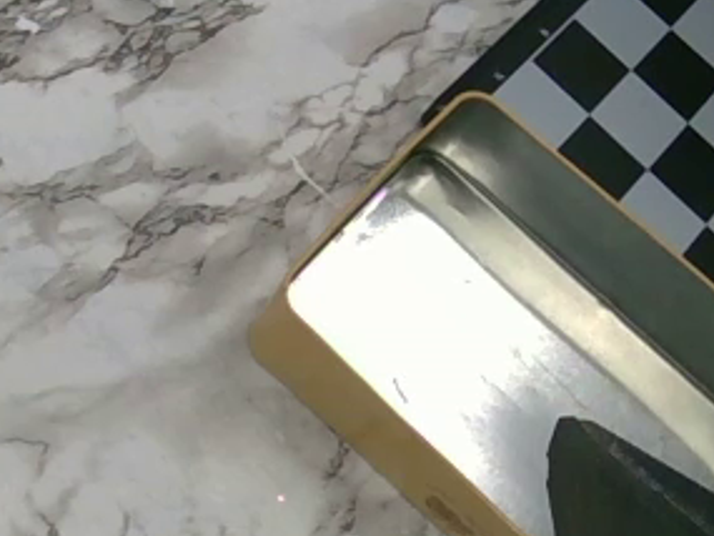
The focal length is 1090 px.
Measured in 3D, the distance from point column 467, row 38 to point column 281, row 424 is 0.185 metres.
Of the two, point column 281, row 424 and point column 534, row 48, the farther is point column 534, row 48.
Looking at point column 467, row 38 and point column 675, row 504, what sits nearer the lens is point column 675, row 504.
